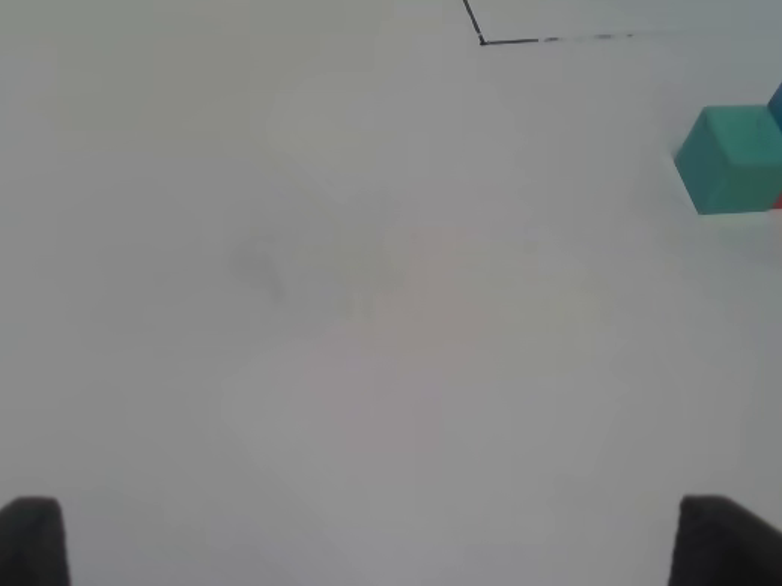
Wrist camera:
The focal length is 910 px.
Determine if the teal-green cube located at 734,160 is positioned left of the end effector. Nope
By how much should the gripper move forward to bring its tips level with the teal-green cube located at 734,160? 0.342 m
